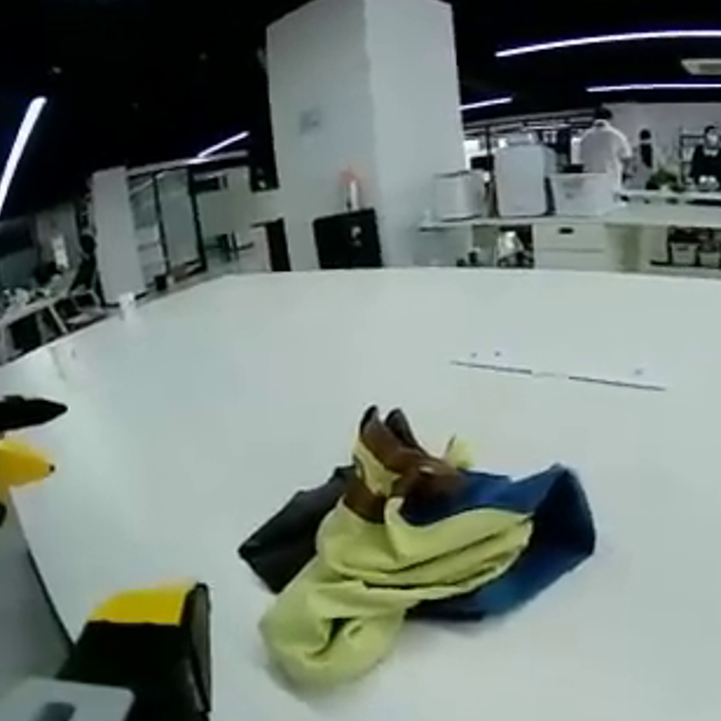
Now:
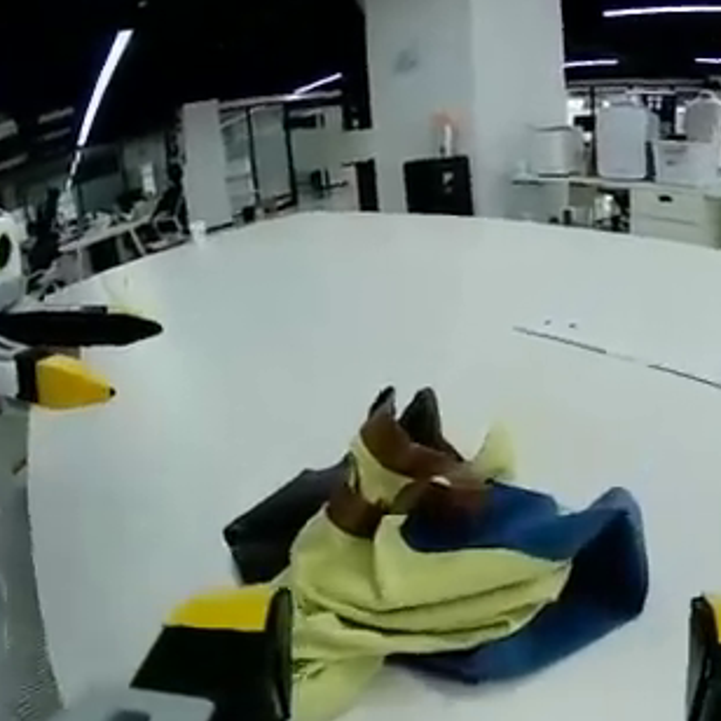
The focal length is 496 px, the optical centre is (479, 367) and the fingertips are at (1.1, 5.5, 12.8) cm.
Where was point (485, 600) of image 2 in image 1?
[474, 551]
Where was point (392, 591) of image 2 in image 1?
[405, 553]
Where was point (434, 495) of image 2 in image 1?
[421, 482]
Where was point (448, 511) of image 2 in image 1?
[432, 495]
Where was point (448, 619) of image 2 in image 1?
[448, 570]
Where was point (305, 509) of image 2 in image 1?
[311, 517]
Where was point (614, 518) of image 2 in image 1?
[559, 478]
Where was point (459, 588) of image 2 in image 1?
[455, 543]
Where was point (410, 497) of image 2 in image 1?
[404, 485]
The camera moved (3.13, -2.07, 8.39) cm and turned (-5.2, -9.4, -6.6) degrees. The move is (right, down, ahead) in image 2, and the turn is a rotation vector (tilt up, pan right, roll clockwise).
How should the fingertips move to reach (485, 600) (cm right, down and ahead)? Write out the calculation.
In image 1: (474, 551)
Lens distortion: too large to triangulate
Estimated depth ≈ 21.4 cm
Right of the camera ≈ 0.3 cm
Down from the camera ≈ 10.9 cm
From the fingertips = (right, down, depth) − fingertips = (0.3, 10.9, 21.4) − (1.1, 5.5, 12.8) = (-0.8, 5.4, 8.6) cm
Between the fingers? no
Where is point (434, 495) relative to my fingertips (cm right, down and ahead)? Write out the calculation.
In image 1: (421, 482)
Lens distortion: small
Corrected for the turn = (421, 482) rotated by (5.2, 9.4, 6.6) degrees = (493, 432)
Disparity in y = 432 − 495 = -63 px
Pixels from centre = 432 − 367 = 65 px
Depth = (focal length × move down − pixels from centre × move ahead) ÷ disparity = (496 × (-2.07) − 65 × 8.39) ÷ (-63) = (-1026.72 − 545.35) ÷ (-63) = -1572.07 ÷ (-63) = 25.0 cm
Right of the camera = (x − centre x) × depth ÷ focal length = (434 − 479) × 25.0 ÷ 496 = -2.3 cm
Down from the camera = (y − centre y) × depth ÷ focal length = (495 − 367) × 25.0 ÷ 496 = 6.5 cm
From the fingertips = (right, down, depth) − fingertips = (-2.3, 6.5, 25.0) − (1.1, 5.5, 12.8) = (-3.4, 1.0, 12.2) cm
Between the fingers? no
